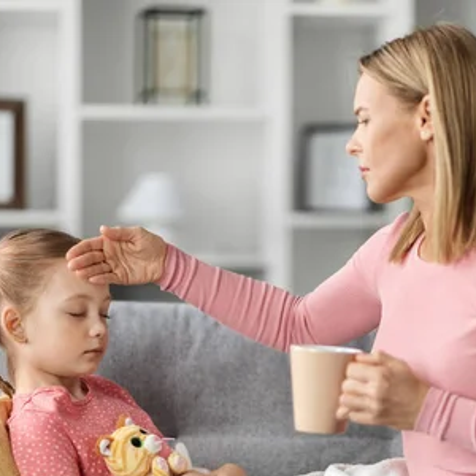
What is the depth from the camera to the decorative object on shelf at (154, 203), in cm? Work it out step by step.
Opposite edges: (166, 173), (166, 241)
True size parallel to the image plane ≈ 20.5 cm
Size in pixels = 241 - 173 = 68 px
Focal length ≈ 1370 px
Distance from the camera = focal length · true size / size in pixels = 1370 · 20.5 / 68 = 413.0 cm
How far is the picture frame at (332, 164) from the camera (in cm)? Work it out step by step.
Opposite edges: (338, 123), (338, 212)
True size parallel to the image plane ≈ 28.3 cm
Size in pixels = 212 - 123 = 89 px
Distance from the camera = focal length · true size / size in pixels = 1370 · 28.3 / 89 = 435.6 cm
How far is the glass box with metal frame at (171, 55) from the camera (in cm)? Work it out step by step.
Opposite edges: (171, 8), (171, 103)
True size parallel to the image plane ≈ 29.7 cm
Size in pixels = 103 - 8 = 95 px
Distance from the camera = focal length · true size / size in pixels = 1370 · 29.7 / 95 = 428.3 cm
